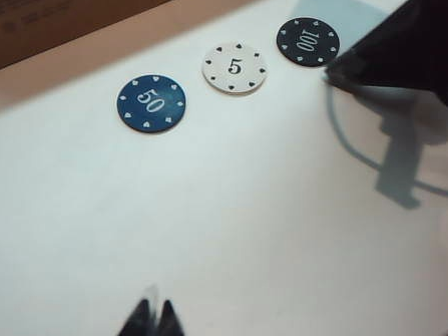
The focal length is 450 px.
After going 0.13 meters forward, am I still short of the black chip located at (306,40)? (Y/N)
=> Y
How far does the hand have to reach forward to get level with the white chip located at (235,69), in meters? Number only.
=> 0.189
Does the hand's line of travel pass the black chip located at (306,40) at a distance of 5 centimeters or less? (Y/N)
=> N
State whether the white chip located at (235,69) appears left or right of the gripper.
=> right
